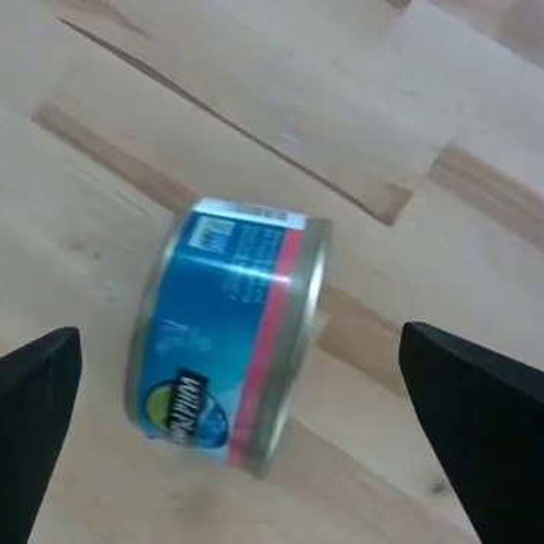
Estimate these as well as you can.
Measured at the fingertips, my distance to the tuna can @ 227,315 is 2 centimetres.
